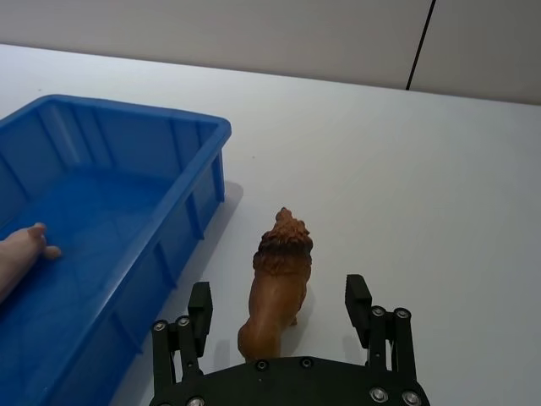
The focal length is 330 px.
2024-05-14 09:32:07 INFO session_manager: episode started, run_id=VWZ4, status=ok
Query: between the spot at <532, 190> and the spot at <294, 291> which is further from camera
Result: the spot at <532, 190>
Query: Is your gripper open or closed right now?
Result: It's open.
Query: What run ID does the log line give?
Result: The run ID in the log line is VWZ4.
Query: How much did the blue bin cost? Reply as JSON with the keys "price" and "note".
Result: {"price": null, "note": "The price can't be told from the photo."}
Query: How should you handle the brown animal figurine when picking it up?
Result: Grip it gently around the middle of its body from both sides and lift it straight up.
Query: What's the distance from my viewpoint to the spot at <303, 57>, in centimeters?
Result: 48.7 cm
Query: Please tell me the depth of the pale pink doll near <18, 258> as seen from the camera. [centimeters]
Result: 22.3 cm
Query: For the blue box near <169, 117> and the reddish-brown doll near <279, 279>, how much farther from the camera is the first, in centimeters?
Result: 9.0 cm
